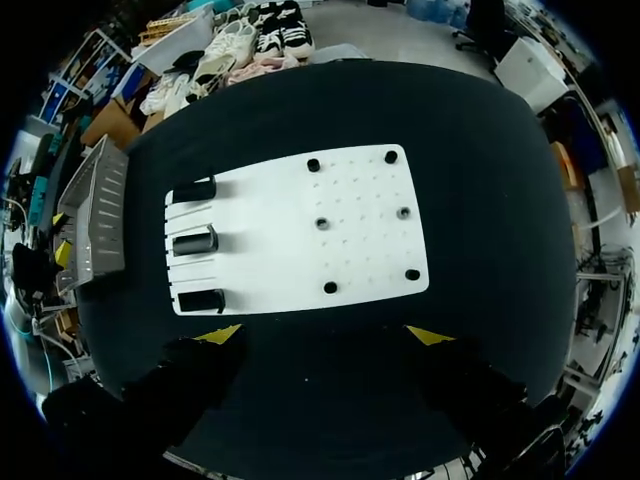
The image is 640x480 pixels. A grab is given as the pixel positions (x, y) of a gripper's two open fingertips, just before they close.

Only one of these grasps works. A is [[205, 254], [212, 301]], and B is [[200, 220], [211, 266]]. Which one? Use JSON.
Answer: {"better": "B", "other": "finger_hits_object"}

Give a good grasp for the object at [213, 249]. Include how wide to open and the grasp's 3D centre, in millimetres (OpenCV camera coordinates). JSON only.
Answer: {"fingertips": [[202, 225], [205, 263]], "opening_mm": 43, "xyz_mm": [-131, -7, 202]}

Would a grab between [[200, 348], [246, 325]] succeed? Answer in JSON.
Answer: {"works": false, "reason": "misses"}

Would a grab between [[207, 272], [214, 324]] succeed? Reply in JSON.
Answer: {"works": true}

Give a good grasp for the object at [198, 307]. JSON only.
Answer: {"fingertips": [[204, 278], [208, 318]]}

